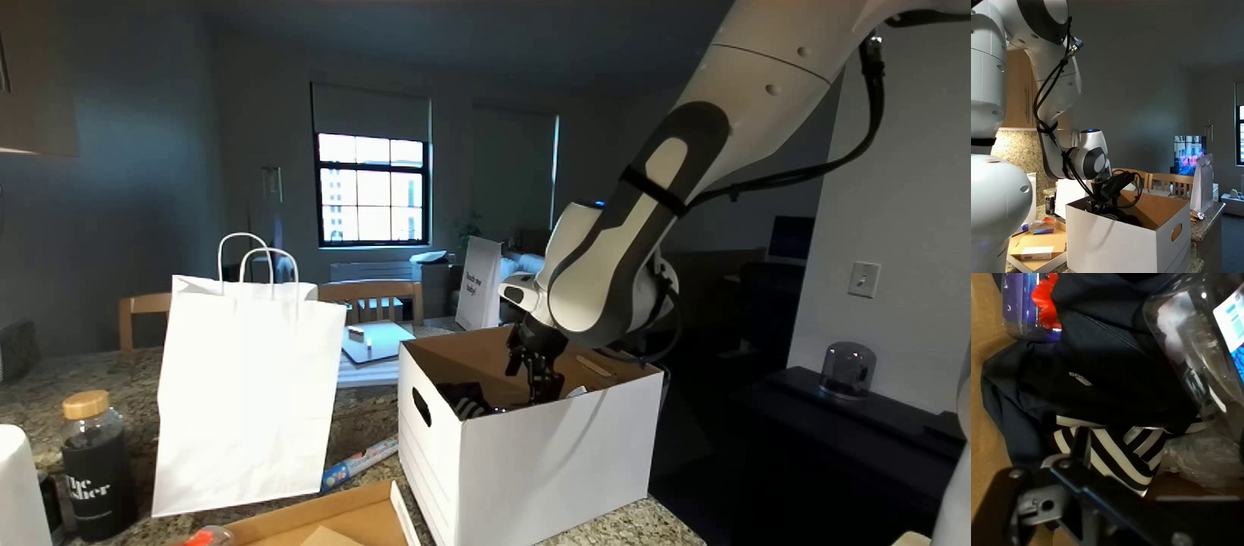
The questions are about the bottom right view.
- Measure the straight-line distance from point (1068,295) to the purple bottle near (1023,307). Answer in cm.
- Around 7.1 cm.
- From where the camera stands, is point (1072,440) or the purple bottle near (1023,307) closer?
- It's point (1072,440).
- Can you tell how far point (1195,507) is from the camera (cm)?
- Looks like 9.2 cm.
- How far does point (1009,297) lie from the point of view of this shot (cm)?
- About 30.6 cm.
